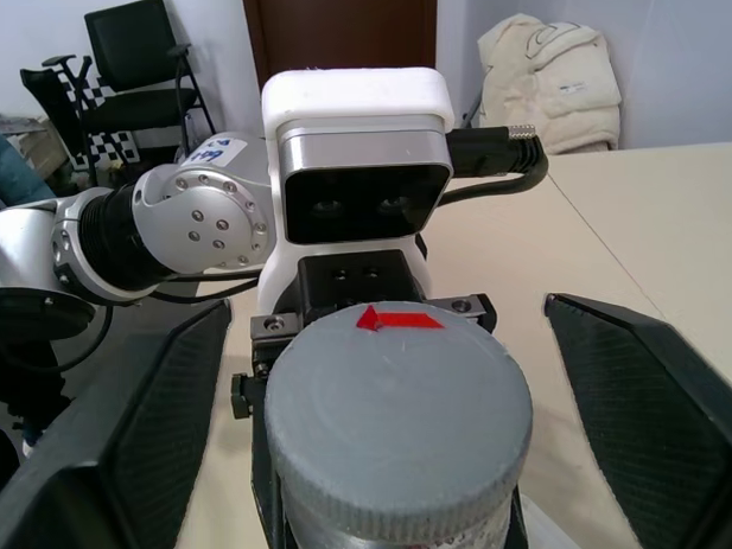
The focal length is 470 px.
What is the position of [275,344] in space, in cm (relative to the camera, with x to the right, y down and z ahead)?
(-2.7, 2.0, 13.7)

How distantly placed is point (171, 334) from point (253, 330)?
68mm

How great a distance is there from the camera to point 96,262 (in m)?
0.228

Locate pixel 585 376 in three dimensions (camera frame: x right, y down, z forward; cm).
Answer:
(4.2, 1.9, 8.9)

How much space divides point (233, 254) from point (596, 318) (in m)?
0.170

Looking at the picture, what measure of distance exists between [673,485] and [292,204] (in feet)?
0.305

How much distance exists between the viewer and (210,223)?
207 millimetres

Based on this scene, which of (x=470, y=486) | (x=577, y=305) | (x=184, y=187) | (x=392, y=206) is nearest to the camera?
(x=470, y=486)

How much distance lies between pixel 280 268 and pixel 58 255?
150 mm

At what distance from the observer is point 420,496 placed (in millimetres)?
64

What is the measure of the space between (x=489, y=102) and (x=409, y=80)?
1.211 meters

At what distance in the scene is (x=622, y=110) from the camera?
108.6 cm

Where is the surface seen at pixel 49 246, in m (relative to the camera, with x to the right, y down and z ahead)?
(-0.165, -0.015, 0.237)

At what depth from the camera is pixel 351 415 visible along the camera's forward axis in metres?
0.073

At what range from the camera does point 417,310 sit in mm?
92

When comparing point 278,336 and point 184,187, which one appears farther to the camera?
point 184,187

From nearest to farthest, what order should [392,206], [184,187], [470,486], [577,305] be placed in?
[470,486]
[577,305]
[392,206]
[184,187]

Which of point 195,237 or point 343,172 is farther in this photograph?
point 195,237

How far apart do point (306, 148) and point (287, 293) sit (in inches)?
2.55

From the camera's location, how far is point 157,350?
7.0 cm

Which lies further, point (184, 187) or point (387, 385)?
point (184, 187)

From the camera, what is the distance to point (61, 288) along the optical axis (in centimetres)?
23.7

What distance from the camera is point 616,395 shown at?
0.259 feet
